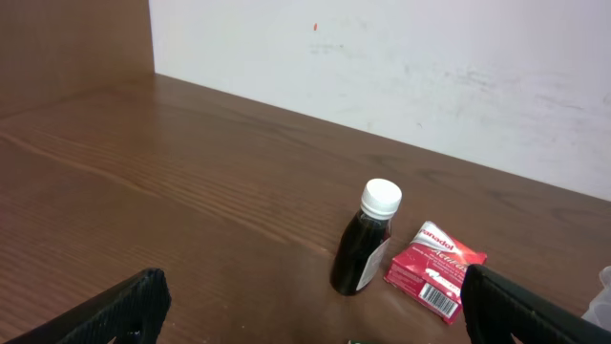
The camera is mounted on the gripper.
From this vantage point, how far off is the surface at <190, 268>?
0.289 m.
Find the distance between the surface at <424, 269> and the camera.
0.288 m.
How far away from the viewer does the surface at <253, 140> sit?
0.512 m.
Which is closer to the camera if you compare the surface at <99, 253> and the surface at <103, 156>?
The surface at <99, 253>.
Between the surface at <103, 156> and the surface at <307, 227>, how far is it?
0.291 m.
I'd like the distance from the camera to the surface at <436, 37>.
0.502 m.
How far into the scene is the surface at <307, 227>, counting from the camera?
0.361 m.
